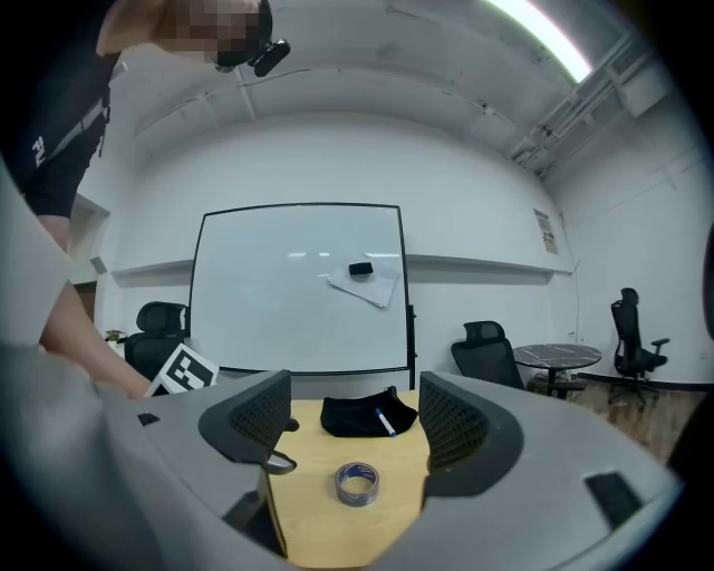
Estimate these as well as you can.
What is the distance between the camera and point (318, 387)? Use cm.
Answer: 92 cm
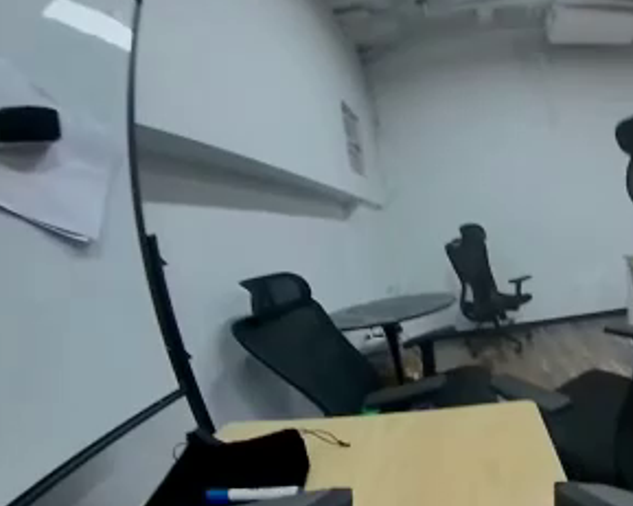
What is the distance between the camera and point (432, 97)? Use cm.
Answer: 293 cm
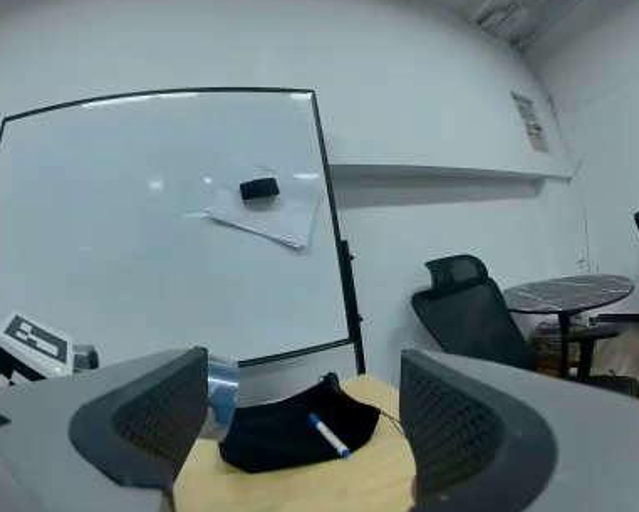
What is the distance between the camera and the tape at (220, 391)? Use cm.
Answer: 23 cm
